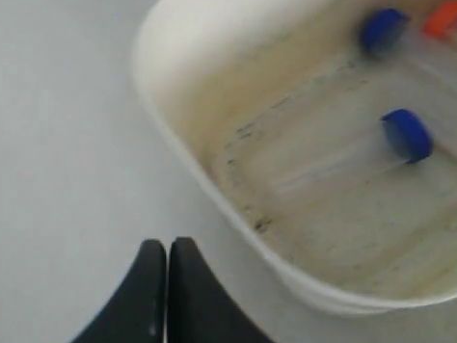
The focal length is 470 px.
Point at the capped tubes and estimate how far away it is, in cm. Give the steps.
Pixel: (405, 135)
Edges: (276, 200), (424, 127)
Size in pixels = sqrt((424 - 276)^2 + (200 - 127)^2) = 165 px
Physical size ≈ 10.5 cm
Depth = focal length * physical size / size in pixels = 470 * 10.5 / 165 = 29.9 cm
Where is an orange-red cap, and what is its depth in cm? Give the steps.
Pixel: (448, 16)
Edges: (436, 9), (456, 26)
Size in pixels = sqrt((456 - 436)^2 + (26 - 9)^2) = 26 px
Physical size ≈ 1.8 cm
Depth = focal length * physical size / size in pixels = 470 * 1.8 / 26 = 32.5 cm
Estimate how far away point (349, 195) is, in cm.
31.2
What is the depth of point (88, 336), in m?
0.075
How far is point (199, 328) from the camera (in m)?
0.078
